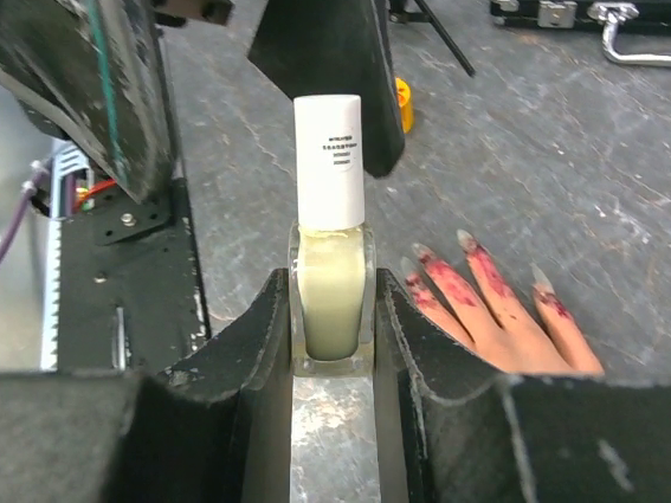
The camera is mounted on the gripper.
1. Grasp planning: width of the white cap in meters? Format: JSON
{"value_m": 0.015}
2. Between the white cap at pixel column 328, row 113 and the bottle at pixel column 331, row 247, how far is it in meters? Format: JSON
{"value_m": 0.030}
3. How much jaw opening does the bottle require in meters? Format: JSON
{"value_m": 0.020}
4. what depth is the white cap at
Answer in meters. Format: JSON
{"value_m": 0.114}
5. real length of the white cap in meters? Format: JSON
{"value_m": 0.031}
